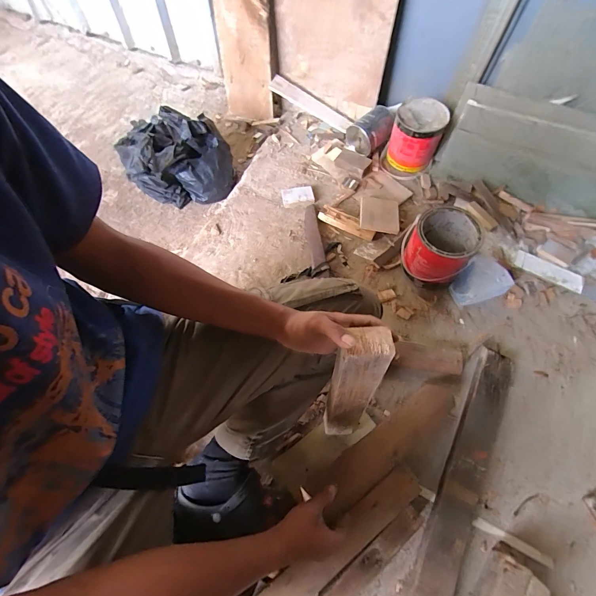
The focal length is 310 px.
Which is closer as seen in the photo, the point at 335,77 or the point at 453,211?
the point at 453,211

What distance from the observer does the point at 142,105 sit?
1.32 meters

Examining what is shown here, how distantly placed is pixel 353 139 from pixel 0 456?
45.33 inches

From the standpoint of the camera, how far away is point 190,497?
572 millimetres

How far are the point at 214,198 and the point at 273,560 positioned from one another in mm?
936

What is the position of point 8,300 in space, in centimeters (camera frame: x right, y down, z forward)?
(-19.5, 0.2, 21.3)

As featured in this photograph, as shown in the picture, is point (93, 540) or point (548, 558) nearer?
point (93, 540)

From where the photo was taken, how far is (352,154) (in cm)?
105.9

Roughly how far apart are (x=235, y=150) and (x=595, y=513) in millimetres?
1379

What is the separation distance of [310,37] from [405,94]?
49.5cm

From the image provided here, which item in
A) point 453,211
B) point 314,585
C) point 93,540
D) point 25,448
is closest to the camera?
point 25,448

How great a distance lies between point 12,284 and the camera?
21.6 centimetres

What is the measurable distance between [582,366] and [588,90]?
74.0 centimetres

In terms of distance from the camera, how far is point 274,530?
43.9cm

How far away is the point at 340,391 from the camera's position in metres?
0.50

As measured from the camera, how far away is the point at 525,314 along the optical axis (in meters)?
0.84

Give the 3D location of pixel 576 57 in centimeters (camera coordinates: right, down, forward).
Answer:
(75.7, -65.4, 85.7)

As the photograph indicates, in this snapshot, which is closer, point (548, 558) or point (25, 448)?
point (25, 448)

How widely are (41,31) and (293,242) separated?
1.74 meters

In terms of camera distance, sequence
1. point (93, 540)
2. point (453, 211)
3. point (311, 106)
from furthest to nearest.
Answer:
point (311, 106)
point (453, 211)
point (93, 540)

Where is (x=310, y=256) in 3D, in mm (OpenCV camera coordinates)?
(34, -118, 900)

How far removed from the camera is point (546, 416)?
738mm

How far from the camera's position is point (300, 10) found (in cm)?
96.7
